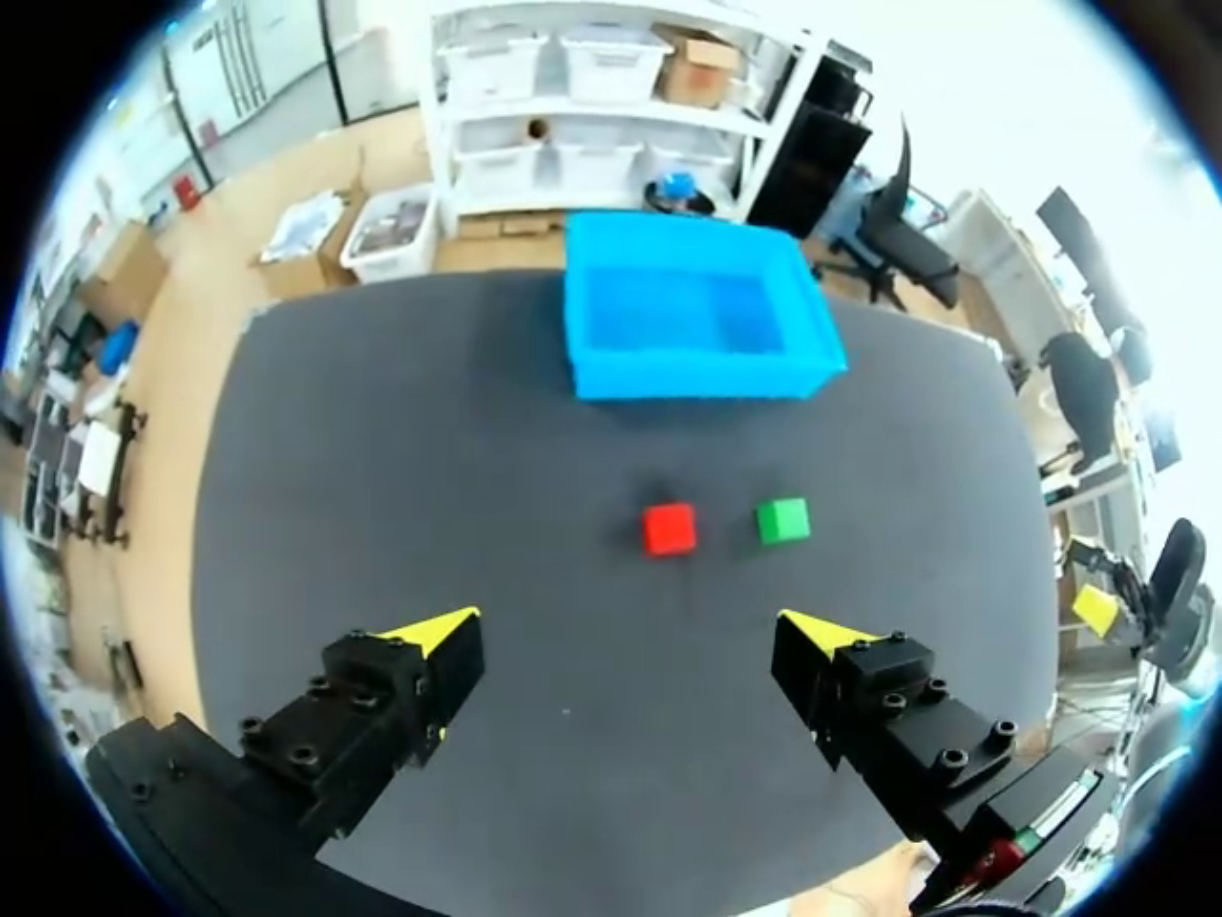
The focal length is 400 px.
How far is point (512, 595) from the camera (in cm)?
27.1
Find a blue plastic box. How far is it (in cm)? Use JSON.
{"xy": [684, 306], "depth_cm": 37.4}
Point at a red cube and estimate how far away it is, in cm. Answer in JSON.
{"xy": [673, 520], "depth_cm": 27.9}
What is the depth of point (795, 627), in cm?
8.7
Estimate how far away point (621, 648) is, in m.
0.272
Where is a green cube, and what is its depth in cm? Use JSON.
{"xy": [783, 516], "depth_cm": 29.3}
